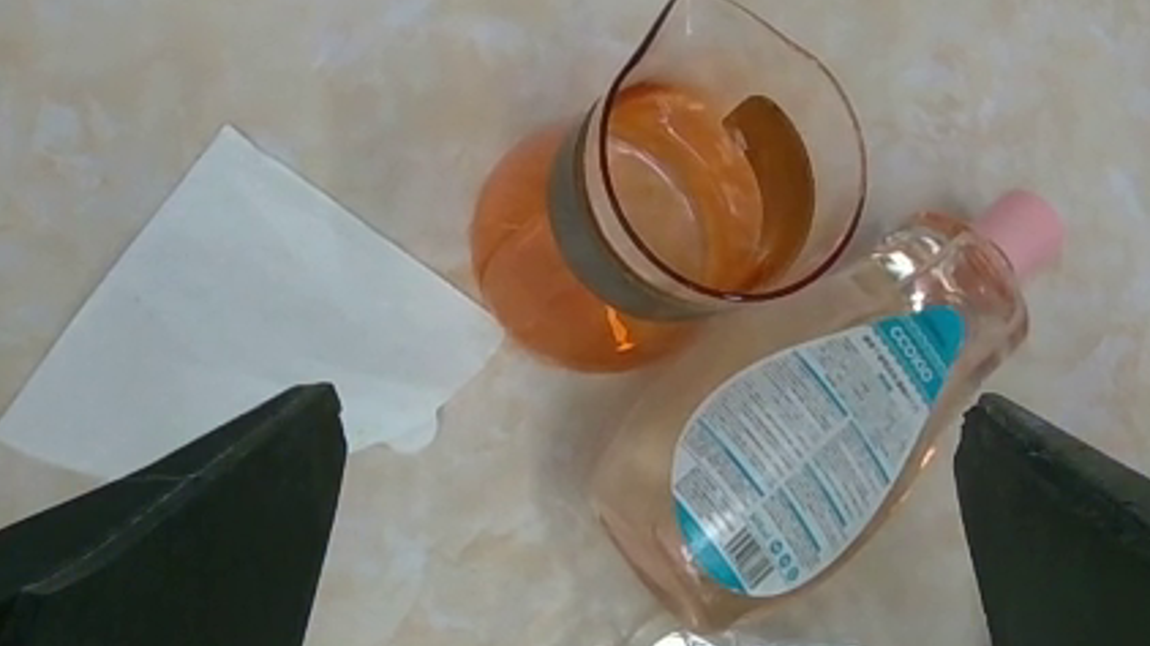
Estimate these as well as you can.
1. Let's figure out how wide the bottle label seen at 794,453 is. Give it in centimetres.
about 6 cm
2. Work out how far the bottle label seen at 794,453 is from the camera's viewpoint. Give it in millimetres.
about 339 mm
